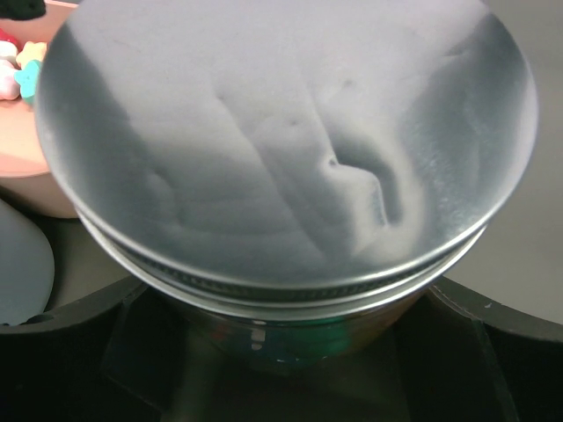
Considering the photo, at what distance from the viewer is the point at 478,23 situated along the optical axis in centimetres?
6.6

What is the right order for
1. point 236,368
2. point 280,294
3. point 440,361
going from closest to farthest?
point 280,294 < point 440,361 < point 236,368

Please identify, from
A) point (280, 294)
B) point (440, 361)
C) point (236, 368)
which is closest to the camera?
point (280, 294)

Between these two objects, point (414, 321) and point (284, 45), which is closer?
point (284, 45)

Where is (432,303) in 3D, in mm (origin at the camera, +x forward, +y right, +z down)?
(93, 40, 25)

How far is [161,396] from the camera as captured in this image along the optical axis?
0.352ft

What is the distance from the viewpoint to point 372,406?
0.118 meters

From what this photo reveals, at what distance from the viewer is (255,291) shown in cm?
5.1

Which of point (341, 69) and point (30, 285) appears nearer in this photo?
point (341, 69)

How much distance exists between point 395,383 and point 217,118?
111 millimetres

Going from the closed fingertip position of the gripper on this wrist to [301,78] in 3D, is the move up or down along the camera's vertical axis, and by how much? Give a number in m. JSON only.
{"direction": "up", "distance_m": 0.044}

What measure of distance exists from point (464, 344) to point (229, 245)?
2.33 inches

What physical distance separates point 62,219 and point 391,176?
5.90 inches

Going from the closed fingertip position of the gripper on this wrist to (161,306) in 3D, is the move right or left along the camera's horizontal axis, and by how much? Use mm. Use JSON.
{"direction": "left", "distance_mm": 40}

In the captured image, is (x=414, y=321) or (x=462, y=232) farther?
(x=414, y=321)

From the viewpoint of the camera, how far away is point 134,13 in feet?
0.238

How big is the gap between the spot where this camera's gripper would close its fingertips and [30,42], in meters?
0.171

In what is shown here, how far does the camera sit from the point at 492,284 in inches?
5.15

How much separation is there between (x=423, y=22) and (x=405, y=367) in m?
0.103

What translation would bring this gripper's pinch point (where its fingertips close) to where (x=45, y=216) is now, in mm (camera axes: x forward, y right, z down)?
(1, -107, -17)

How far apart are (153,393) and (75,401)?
0.120 ft

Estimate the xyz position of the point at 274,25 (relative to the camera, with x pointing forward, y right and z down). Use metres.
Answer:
(0.070, -0.002, -0.038)

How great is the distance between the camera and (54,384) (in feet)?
0.199

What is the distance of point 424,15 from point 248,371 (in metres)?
0.119

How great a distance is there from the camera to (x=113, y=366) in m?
0.078

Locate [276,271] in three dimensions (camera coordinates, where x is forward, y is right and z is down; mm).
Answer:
(50, -1, 9)

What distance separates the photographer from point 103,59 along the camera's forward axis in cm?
6.6
